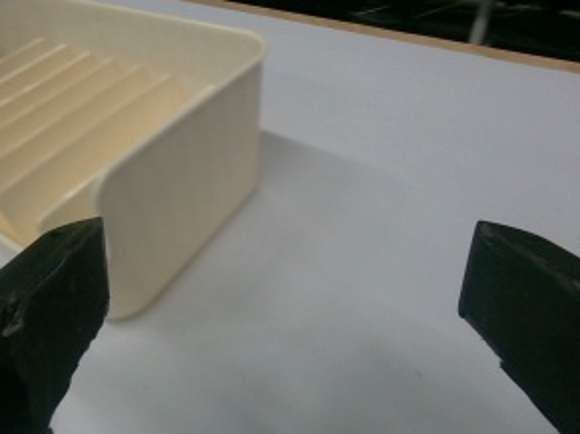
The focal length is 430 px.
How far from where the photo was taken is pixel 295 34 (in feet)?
1.397

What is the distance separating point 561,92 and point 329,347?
0.890 ft

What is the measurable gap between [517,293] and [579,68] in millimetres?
373

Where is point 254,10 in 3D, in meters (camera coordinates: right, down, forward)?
(-0.042, -0.238, 0.500)

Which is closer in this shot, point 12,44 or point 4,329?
point 4,329

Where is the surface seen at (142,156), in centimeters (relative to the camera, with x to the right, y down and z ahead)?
(-5.5, -2.2, 15.5)

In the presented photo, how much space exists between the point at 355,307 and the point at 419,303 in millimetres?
31

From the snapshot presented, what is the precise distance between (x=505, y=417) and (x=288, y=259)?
11.6cm

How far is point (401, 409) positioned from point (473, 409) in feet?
0.092

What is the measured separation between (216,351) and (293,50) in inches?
11.76

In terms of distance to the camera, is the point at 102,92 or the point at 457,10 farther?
the point at 457,10

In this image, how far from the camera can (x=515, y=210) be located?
25.8 centimetres

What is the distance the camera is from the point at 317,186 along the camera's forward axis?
274mm

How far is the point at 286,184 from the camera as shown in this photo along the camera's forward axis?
27.6 cm

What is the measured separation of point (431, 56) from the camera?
38.4 cm

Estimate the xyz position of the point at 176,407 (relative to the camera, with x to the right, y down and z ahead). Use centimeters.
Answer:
(-4.9, 8.2, 18.0)

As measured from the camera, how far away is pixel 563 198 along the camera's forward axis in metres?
0.264

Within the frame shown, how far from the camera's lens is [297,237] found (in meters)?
0.245

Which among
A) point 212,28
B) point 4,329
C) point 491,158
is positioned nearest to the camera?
point 4,329

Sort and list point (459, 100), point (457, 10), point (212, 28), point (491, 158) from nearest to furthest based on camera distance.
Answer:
point (212, 28) → point (491, 158) → point (459, 100) → point (457, 10)

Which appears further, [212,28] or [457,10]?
[457,10]

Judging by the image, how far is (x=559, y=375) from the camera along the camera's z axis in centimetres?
7.4

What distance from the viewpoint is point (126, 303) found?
192 mm
